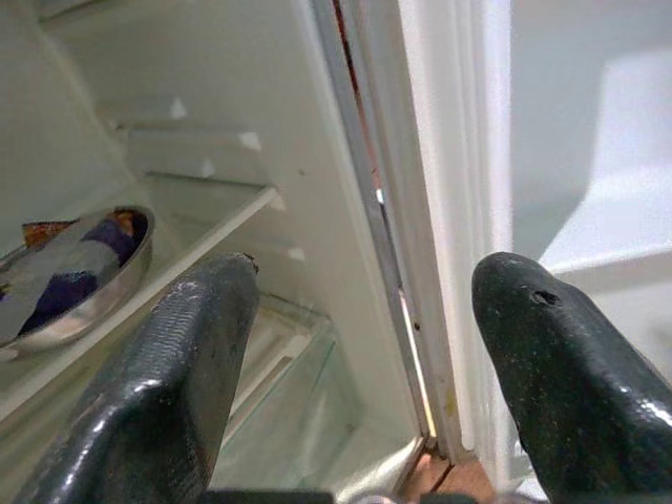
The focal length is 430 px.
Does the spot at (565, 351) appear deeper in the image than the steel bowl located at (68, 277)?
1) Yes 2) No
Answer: 2)
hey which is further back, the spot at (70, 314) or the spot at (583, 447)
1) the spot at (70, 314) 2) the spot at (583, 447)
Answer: 1)
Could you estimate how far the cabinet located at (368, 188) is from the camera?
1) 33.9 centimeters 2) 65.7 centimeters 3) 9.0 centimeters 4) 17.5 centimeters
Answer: 1)
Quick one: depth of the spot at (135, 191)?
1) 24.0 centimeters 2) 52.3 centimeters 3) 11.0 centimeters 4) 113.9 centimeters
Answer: 2)
